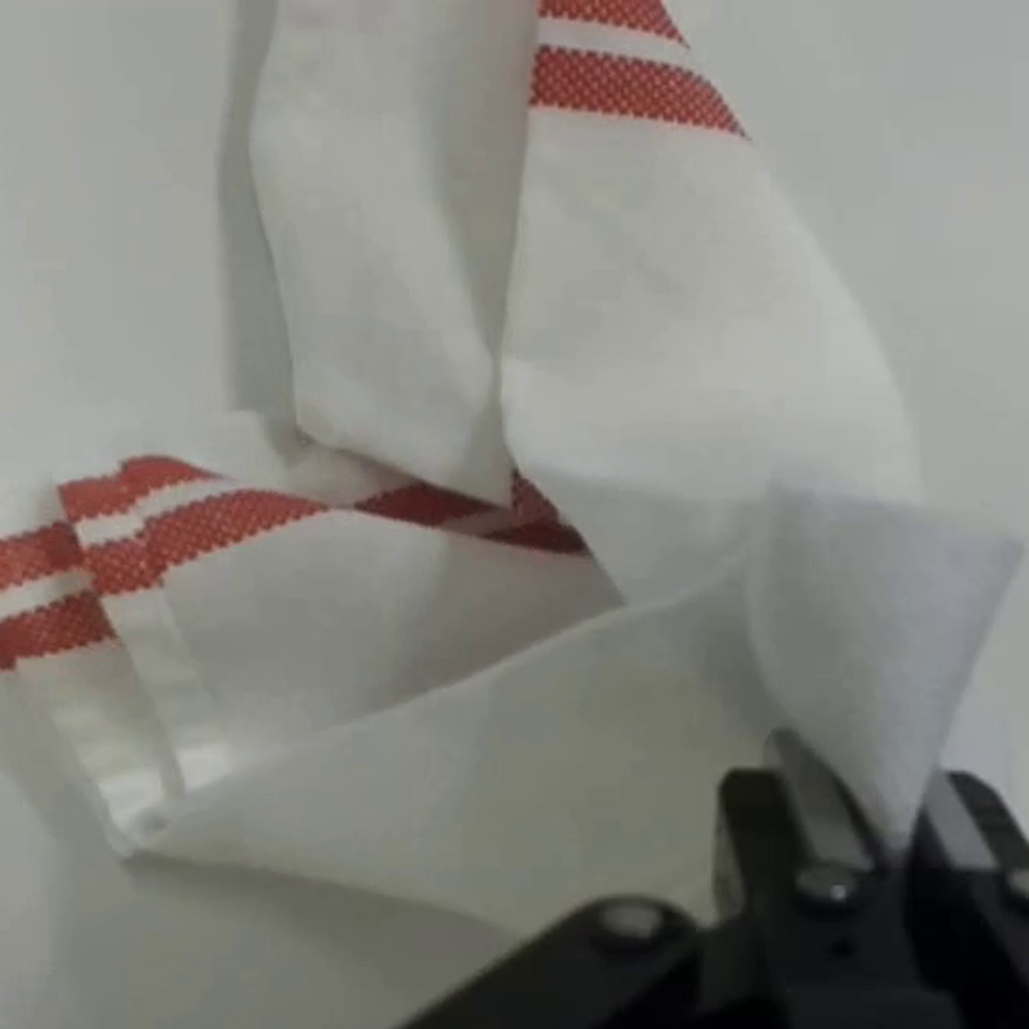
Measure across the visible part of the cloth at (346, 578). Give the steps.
True size ≈ 17.9 cm
Endpoints: (70, 759), (827, 265)
Size in pixels = √((827 − 70)² + (759 − 265)²) = 904 px
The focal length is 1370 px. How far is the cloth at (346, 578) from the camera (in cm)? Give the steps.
Distance from the camera = focal length × true size / size in pixels = 1370 × 17.9 / 904 = 27.1 cm
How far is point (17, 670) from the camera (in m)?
0.279
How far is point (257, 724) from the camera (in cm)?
28.4
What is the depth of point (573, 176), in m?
0.254
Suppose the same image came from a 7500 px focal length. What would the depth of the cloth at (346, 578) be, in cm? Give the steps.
Distance from the camera = focal length × true size / size in pixels = 7500 × 17.9 / 904 = 148.5 cm
